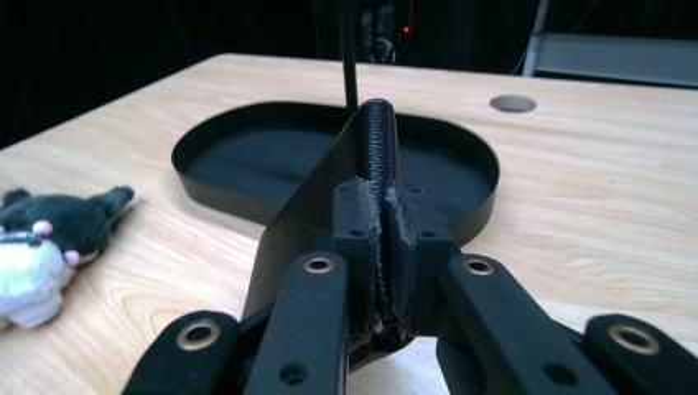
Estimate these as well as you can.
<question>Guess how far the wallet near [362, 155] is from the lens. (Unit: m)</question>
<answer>0.118 m</answer>
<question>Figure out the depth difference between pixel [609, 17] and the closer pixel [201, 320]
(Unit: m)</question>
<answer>1.436 m</answer>
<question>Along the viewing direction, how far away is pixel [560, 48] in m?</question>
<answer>1.398 m</answer>
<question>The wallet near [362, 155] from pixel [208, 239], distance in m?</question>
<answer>0.200 m</answer>
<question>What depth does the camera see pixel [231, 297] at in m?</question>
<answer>0.229 m</answer>
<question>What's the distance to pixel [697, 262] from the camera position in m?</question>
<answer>0.215 m</answer>
